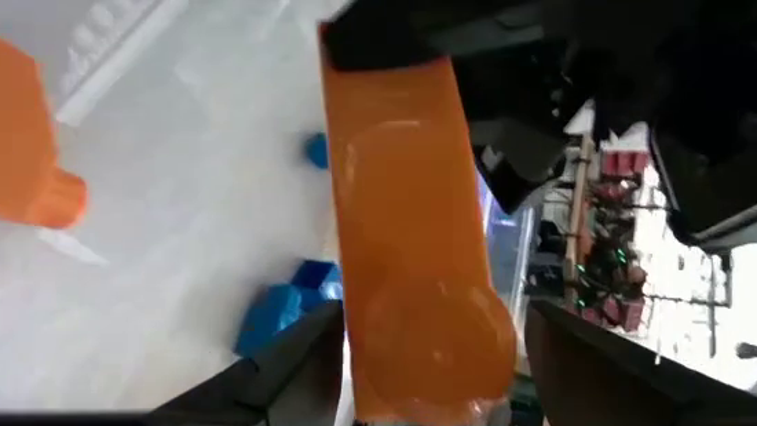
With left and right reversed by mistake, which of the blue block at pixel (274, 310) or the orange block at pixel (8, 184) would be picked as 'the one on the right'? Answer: The orange block.
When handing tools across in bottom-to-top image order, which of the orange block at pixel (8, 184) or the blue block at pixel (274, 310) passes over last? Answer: The orange block.
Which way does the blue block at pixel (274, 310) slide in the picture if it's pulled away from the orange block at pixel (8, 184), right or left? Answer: Right.
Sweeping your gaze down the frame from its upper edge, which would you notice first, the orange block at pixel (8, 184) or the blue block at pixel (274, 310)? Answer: The orange block.
